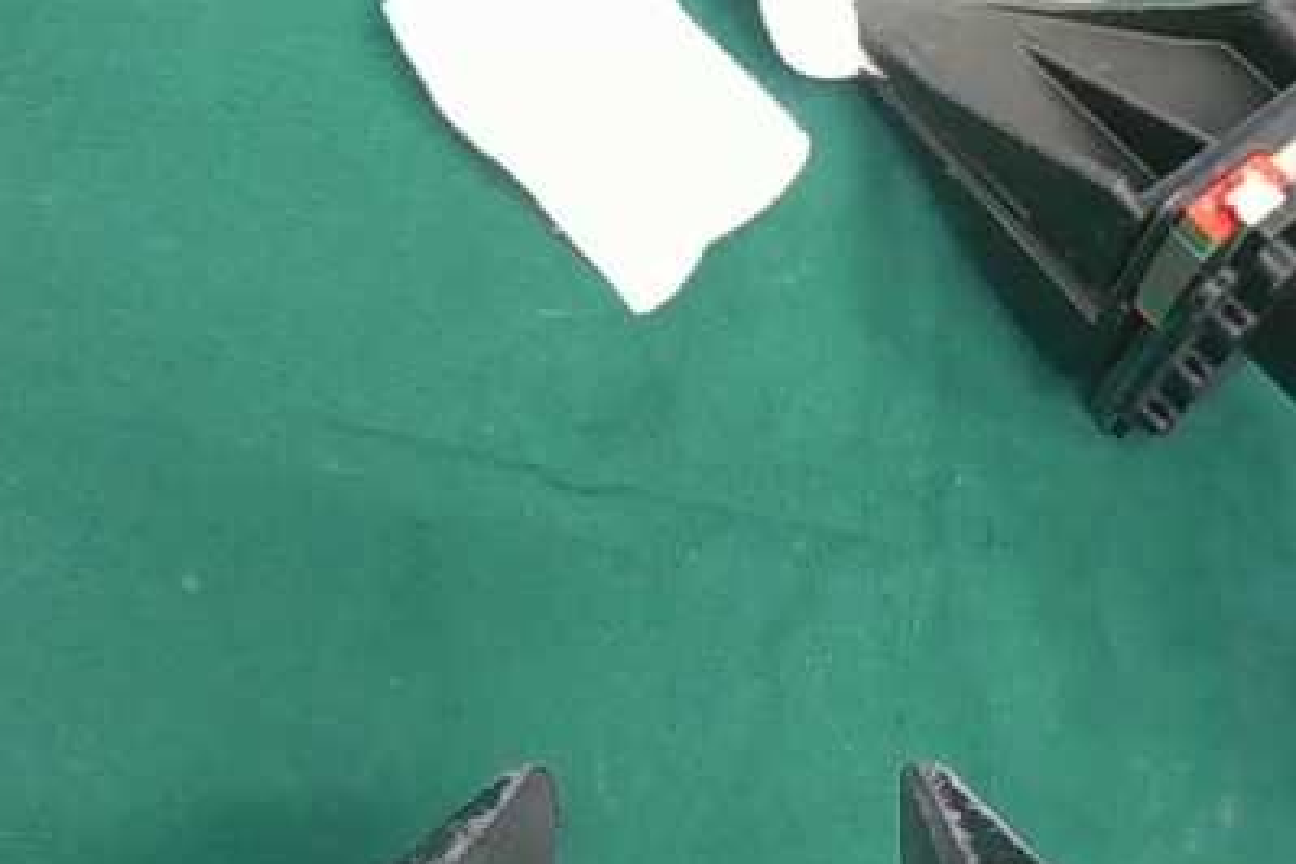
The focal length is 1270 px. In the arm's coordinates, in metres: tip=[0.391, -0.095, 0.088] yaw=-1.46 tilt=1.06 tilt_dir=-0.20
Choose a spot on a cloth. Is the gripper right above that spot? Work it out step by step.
Cloth: at (228, 495)
Spot straight below the gripper: (537, 778)
Offset right in the image ≈ -0.050 m
Offset up in the image ≈ 0.042 m
Image right, in the arm's axes = (cos(yaw), sin(yaw)) = (cos(-1.46), sin(-1.46)) = (0.111, -0.994)
Image up, in the arm's axes = (-sin(yaw), cos(yaw)) = (0.994, 0.111)
Move = offset right · image right + offset up · image up = -0.050 · (0.111, -0.994) + 0.042 · (0.994, 0.111) = (0.036, 0.054) m
Target = tip + move = (0.391, -0.095) + (0.036, 0.054) = (0.427, -0.041) m
Length of the move = √(0.036² + 0.054²) = 0.065 m
Lined up (within 0.02 m)? 0.065 ≥ 0.02, so no
